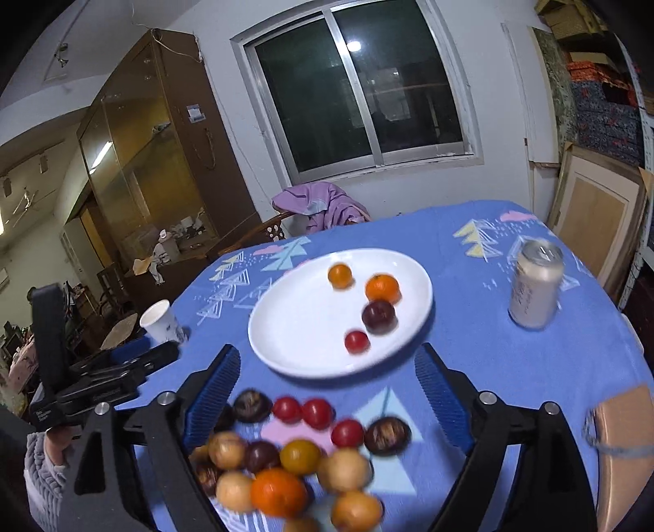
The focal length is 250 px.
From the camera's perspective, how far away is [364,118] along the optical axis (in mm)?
1195

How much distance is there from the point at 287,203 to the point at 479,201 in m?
0.92

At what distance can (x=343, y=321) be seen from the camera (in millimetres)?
341

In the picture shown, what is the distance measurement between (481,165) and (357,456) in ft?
4.67

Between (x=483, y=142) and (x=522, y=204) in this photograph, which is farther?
(x=522, y=204)

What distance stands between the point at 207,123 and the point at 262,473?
1.54 metres

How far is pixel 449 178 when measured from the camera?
1.17 meters

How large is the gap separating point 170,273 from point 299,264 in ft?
3.69

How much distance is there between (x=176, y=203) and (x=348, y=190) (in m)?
1.03

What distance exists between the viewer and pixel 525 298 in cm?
21.2

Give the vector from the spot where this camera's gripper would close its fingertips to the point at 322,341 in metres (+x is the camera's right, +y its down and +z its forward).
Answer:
(-0.009, 0.045, 0.192)

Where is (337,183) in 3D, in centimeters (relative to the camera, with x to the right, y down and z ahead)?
(5.3, -55.8, 139.3)

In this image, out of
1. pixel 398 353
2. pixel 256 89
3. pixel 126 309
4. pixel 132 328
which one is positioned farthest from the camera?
pixel 126 309

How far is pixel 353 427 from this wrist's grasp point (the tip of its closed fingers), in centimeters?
11.4

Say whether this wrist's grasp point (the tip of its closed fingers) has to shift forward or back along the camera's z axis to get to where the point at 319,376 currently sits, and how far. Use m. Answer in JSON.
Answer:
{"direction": "forward", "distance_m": 0.111}

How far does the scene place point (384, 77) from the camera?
1039 millimetres

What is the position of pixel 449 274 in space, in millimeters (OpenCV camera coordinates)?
(187, -7, 360)

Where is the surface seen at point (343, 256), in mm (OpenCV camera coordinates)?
(26, -40, 444)

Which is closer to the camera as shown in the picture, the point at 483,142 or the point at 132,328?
the point at 483,142

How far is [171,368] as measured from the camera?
0.36 m

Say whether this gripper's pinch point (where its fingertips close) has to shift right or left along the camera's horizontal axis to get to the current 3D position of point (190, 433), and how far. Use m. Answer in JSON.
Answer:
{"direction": "left", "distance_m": 0.047}

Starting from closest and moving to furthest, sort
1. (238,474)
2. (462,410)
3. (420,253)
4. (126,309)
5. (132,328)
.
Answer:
(462,410) < (238,474) < (420,253) < (132,328) < (126,309)

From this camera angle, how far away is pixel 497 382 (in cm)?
19.7

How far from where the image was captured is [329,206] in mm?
1109

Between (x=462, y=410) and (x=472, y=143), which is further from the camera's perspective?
(x=472, y=143)

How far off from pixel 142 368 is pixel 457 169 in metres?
1.45

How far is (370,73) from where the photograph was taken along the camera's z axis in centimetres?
104.1
